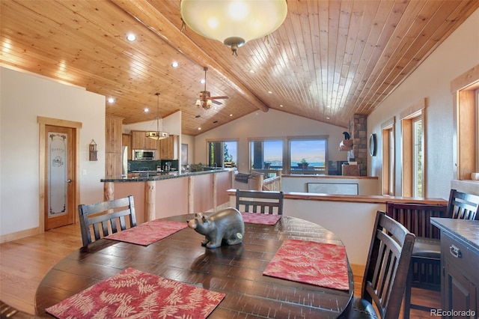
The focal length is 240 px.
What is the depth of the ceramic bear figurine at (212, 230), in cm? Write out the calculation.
Edge pixels: (187, 225), (244, 225)
Actual size ≈ 33.2 cm
Size in pixels = 244 - 187 = 57 px
Depth = focal length × actual size / size in pixels = 240 × 33.2 / 57 = 139.8 cm
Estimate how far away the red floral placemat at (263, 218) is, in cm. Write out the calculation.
Edge pixels: (242, 216), (280, 218)
Actual size ≈ 32.4 cm
Size in pixels = √((280 - 242)² + (218 - 216)²) = 38 px
Depth = focal length × actual size / size in pixels = 240 × 32.4 / 38 = 204.6 cm
